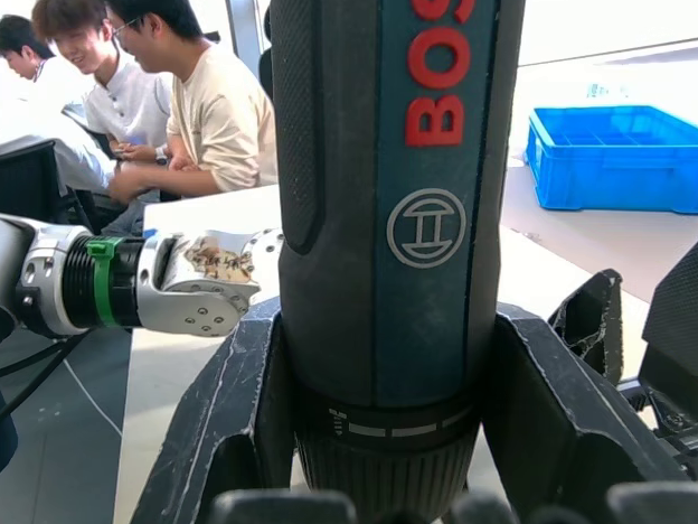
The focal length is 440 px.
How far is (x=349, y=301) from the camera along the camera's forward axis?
6.3 centimetres

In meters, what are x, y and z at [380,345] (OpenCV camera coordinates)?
(0.005, 0.012, 0.065)

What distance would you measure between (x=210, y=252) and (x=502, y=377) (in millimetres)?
232

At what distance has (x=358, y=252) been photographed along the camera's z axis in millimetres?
61

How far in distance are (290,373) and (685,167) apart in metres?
0.552

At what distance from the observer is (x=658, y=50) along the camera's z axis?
2.485 ft

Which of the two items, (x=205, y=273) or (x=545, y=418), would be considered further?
(x=205, y=273)

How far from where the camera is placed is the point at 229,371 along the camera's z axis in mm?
64

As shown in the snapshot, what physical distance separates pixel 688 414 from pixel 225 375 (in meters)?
0.178

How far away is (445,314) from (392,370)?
1.2cm

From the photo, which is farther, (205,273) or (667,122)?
(667,122)

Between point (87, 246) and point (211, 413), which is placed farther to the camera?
point (87, 246)

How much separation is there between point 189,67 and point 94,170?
1.467 ft

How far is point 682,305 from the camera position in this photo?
15.3cm

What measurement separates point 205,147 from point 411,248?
1.054 metres

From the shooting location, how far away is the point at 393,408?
0.228 feet

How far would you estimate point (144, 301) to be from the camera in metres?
0.260

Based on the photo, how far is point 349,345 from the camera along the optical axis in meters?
0.066

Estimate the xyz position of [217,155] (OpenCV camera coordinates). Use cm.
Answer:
(-30.6, -25.0, 101.3)

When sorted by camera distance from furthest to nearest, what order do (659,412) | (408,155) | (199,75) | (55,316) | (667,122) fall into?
(199,75)
(667,122)
(55,316)
(659,412)
(408,155)

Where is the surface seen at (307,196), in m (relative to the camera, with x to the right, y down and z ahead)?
(-0.006, -0.009, 0.062)

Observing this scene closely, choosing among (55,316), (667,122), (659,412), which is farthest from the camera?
(667,122)

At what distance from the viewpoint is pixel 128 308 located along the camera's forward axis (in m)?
0.264
